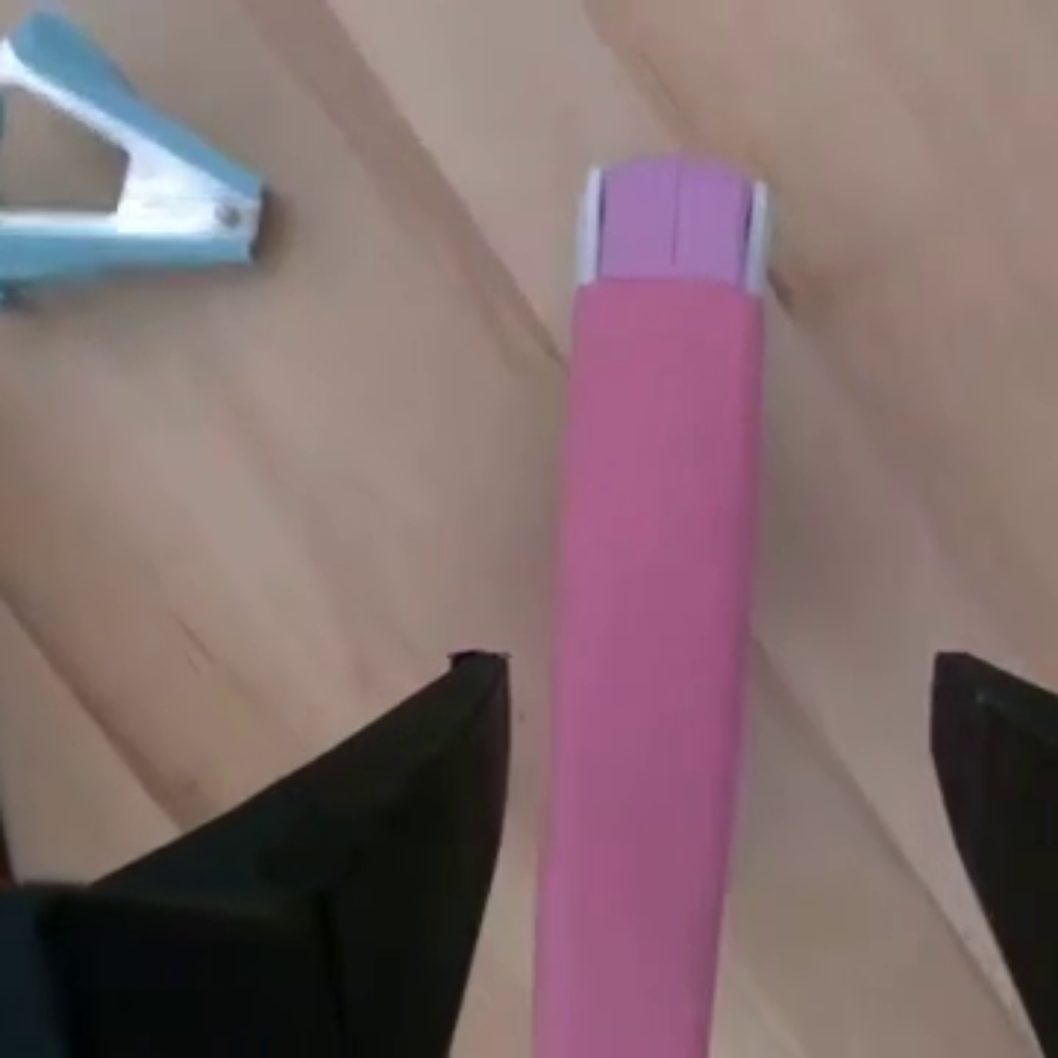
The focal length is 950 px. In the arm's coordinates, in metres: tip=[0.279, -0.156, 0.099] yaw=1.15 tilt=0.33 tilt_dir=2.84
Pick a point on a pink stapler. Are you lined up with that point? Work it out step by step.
Pink stapler: at (650, 592)
Going straight down, the gripper lands at: (718, 653)
Error right in the picture: about -0.011 m
Error up in the picture: about 0.009 m
Picture right, in the arm's axes = (cos(yaw), sin(yaw)) = (cos(1.15), sin(1.15)) = (0.408, 0.913)
Picture up, in the arm's axes = (-sin(yaw), cos(yaw)) = (-0.913, 0.408)
Move = error right * picture right + error up * picture up = -0.011 * (0.408, 0.913) + 0.009 * (-0.913, 0.408) = (-0.013, -0.006) m
Goal = tip + move = (0.279, -0.156) + (-0.013, -0.006) = (0.266, -0.162) m
Length of the move = sqrt((-0.013)^2 + (-0.006)^2) = 0.014 m
Lined up (within 0.02 m)? 0.014 < 0.02, so yes
